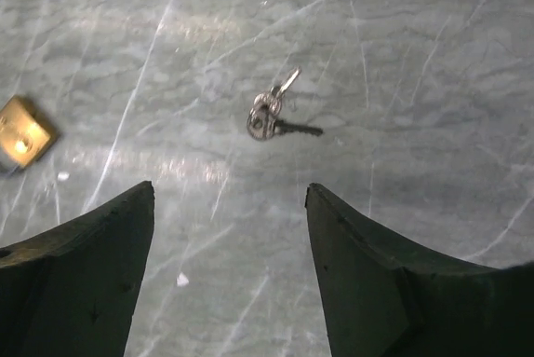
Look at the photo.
1. Tell me the sideways offset of the smaller brass padlock at pixel (20, 130) relative to the end effector.
1) right by 13.8 centimetres
2) left by 13.8 centimetres
2)
2. how far ahead of the gripper tips is the smaller brass padlock at pixel (20, 130) along its axis
1) 3.4 centimetres
2) 7.4 centimetres
2)
